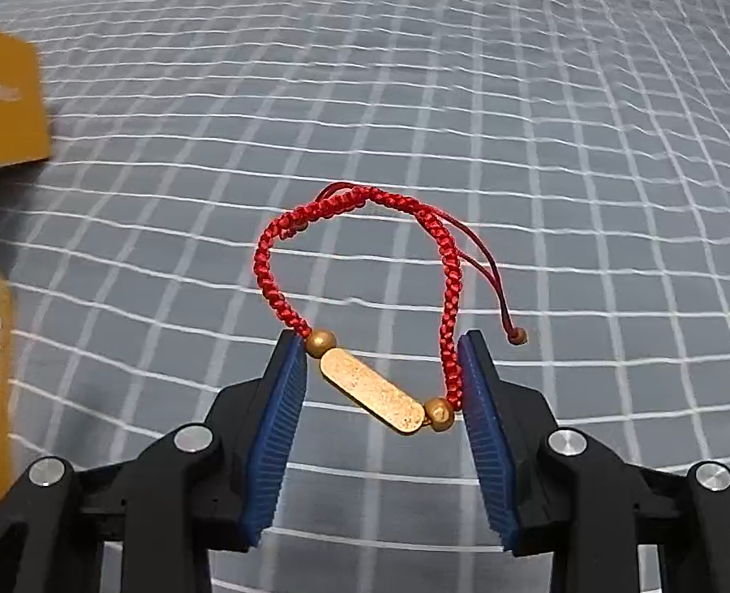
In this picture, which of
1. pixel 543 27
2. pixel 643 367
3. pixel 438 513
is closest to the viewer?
pixel 438 513

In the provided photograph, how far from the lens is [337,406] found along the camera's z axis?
0.916 feet

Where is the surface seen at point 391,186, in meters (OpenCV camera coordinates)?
(0.021, -0.086, 0.384)

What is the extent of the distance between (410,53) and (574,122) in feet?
0.650

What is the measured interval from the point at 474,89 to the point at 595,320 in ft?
0.914

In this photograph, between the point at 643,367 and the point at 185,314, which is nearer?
the point at 643,367

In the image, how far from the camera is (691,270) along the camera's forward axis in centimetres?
32.5

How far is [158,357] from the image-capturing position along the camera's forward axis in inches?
11.75

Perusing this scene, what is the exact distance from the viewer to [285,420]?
0.324 feet

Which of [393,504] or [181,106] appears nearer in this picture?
[393,504]

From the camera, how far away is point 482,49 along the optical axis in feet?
1.673

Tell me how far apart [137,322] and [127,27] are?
1.668 ft

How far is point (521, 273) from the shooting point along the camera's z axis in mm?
330

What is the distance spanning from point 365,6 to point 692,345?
1.805ft

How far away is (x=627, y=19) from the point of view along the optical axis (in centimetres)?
56.4

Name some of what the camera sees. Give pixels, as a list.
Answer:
- red cord bracelet [363, 279]

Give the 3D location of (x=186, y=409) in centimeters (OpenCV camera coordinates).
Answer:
(-10.5, 6.9, 28.0)

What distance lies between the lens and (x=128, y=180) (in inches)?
15.45
